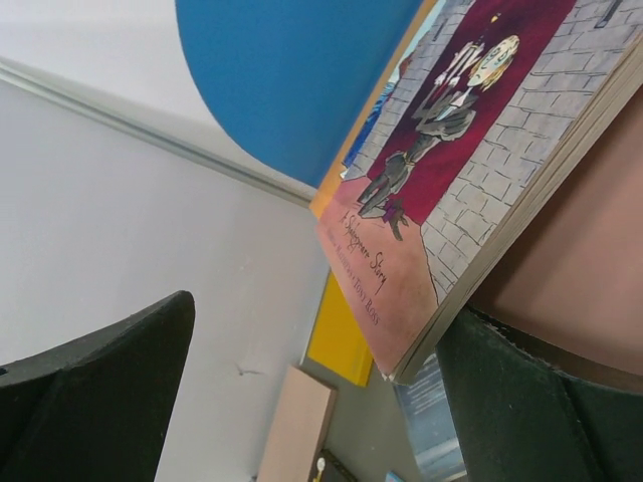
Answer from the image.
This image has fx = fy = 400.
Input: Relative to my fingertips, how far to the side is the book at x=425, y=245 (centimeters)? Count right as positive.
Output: 4.0
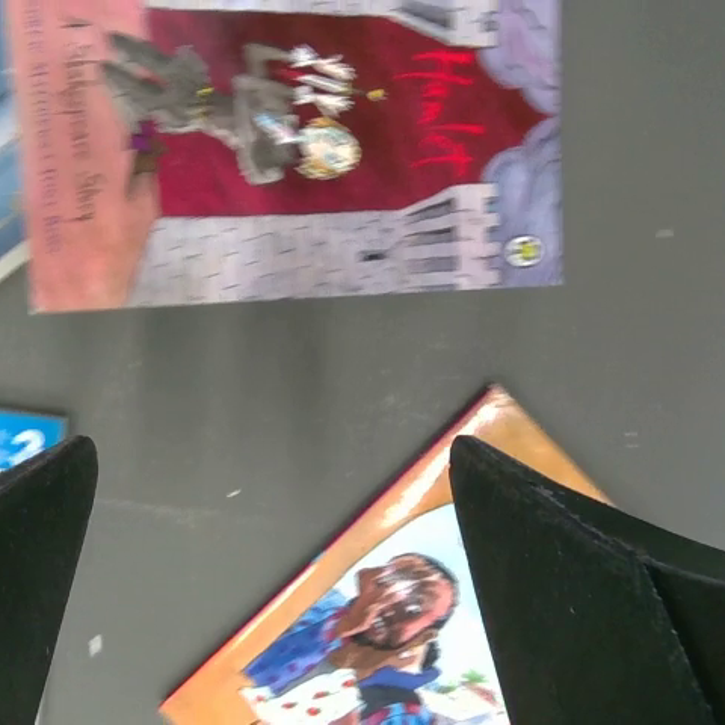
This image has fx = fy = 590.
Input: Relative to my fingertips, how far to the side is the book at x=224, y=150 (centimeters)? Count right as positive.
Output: -1.8
